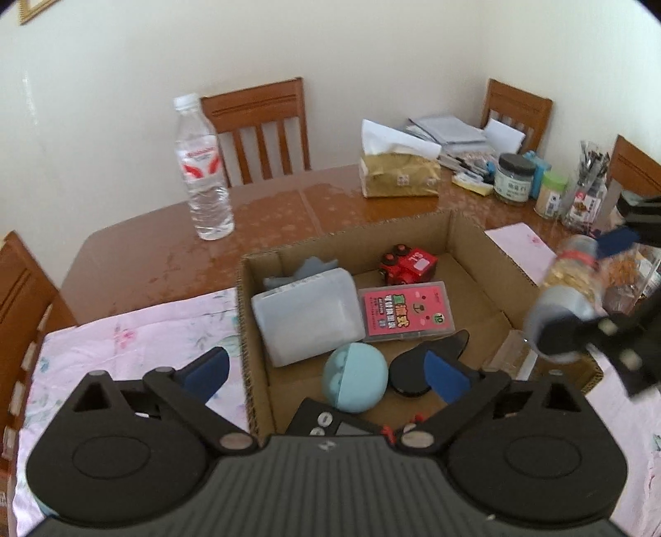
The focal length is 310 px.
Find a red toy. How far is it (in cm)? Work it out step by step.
Pixel: (409, 264)
Edge pixels: (379, 264), (436, 264)
Apparent size = 436 - 379 = 57 px
Physical size ≈ 6.0 cm
Distance = focal length * physical size / apparent size = 310 * 6.0 / 57 = 32.6 cm
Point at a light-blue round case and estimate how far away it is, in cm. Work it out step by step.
Pixel: (355, 378)
Edge pixels: (322, 375), (387, 380)
Apparent size = sqrt((387 - 322)^2 + (380 - 375)^2) = 65 px
Physical size ≈ 5.1 cm
Distance = focal length * physical size / apparent size = 310 * 5.1 / 65 = 24.3 cm
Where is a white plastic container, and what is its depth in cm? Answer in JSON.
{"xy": [306, 318], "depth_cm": 24.5}
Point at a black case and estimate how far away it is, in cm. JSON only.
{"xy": [409, 374], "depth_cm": 23.1}
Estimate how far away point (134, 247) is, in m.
0.455
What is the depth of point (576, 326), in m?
0.108
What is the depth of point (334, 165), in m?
1.261
